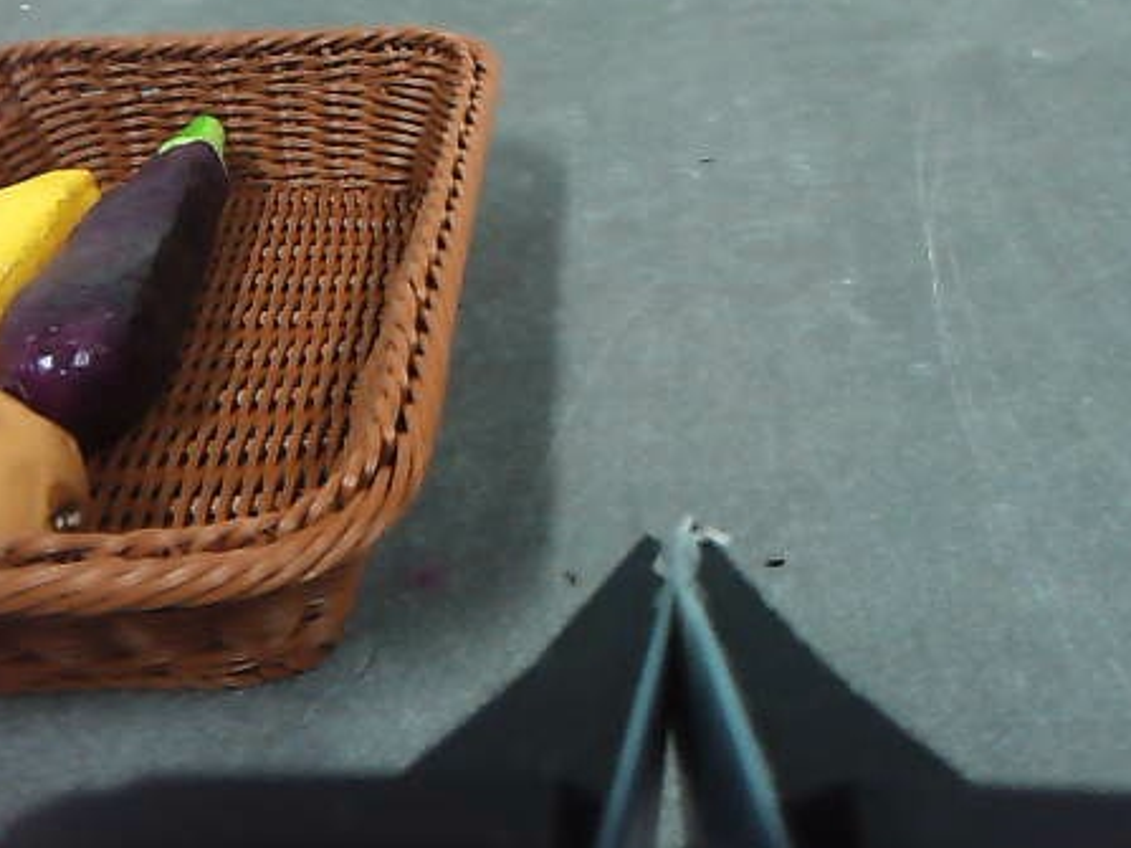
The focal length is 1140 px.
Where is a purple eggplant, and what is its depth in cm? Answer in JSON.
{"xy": [87, 342], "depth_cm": 28.6}
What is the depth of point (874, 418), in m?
0.34
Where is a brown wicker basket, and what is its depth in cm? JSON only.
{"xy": [259, 469], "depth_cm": 31.4}
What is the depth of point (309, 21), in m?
0.63
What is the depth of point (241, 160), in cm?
43.8
